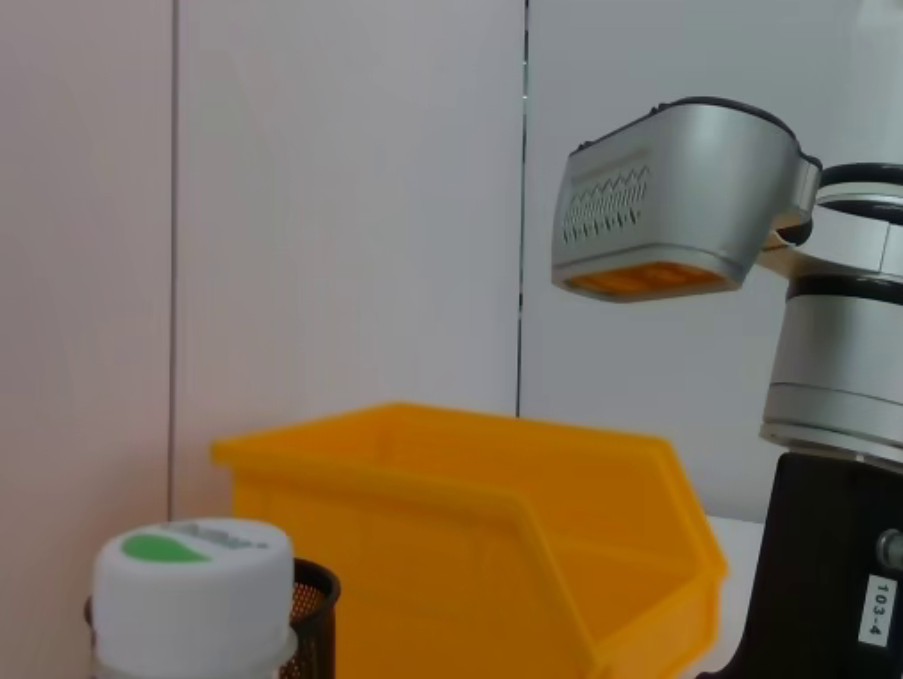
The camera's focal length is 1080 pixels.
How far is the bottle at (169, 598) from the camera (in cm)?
17.5
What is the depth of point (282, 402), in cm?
66.8
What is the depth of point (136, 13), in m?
0.557
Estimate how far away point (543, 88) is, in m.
0.950
